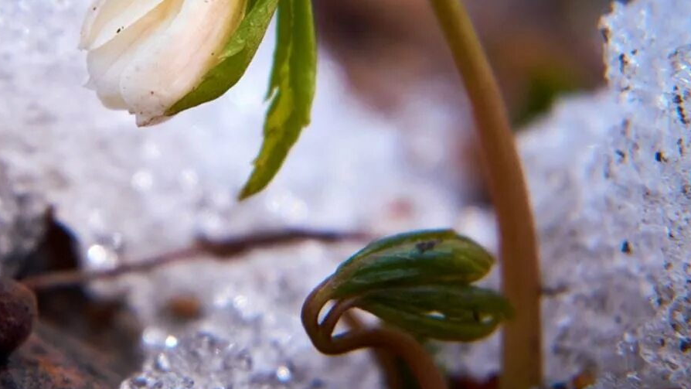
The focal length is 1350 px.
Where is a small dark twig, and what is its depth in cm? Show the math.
Pixel: (192, 252)
Edges: (22, 283), (368, 235)
Size in the image = √((368 - 22)² + (283 - 235)²) = 349 px
Real size ≈ 3.2 cm
Depth = focal length × real size / size in the image = 1350 × 3.2 / 349 = 12.4 cm
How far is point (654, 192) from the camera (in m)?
0.093
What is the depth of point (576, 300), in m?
0.106
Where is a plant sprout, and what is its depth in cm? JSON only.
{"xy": [234, 34], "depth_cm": 8.8}
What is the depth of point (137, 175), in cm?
12.7
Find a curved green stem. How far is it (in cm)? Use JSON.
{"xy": [487, 121], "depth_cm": 10.2}
